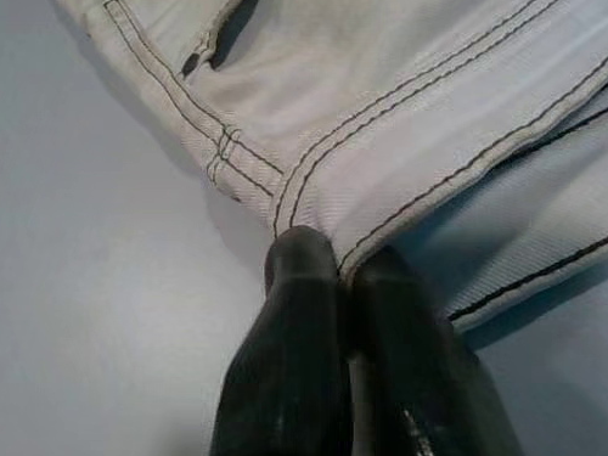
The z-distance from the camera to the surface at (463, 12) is 12.6 centimetres.
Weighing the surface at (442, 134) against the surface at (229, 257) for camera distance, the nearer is the surface at (442, 134).
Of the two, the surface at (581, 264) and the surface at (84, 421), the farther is the surface at (84, 421).
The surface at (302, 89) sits 13.8 centimetres from the camera.
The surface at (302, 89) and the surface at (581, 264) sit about 8.2 centimetres from each other.
